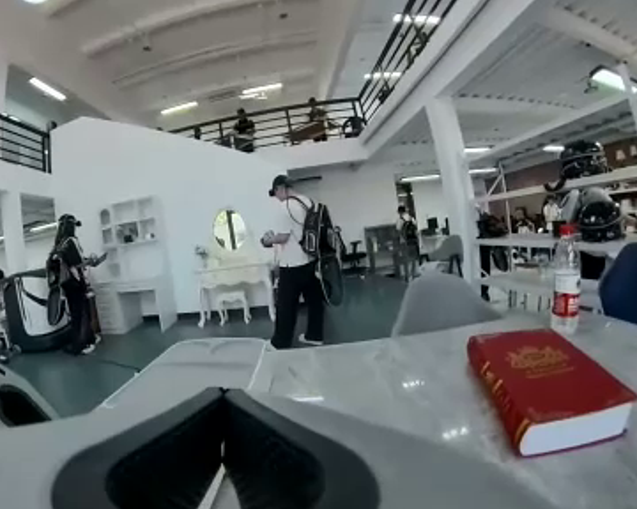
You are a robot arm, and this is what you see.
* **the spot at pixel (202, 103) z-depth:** 629 cm
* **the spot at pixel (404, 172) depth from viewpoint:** 597 cm
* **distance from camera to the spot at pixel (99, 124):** 300 cm
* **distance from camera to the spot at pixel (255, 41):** 530 cm
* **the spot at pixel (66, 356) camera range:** 203 cm
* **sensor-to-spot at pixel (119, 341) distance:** 259 cm
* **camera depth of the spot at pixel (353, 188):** 578 cm
